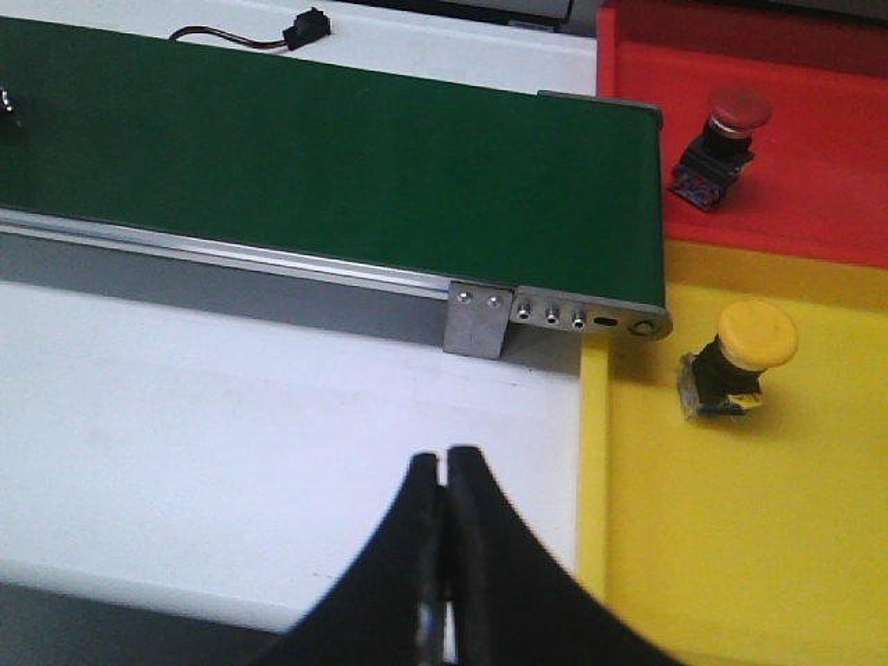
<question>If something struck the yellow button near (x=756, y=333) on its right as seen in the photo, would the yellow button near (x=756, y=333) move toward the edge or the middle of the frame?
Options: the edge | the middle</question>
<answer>the middle</answer>
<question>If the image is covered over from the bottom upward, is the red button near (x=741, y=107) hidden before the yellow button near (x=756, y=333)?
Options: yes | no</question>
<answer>no</answer>
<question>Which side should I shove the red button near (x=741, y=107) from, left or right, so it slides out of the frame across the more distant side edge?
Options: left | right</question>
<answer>right</answer>
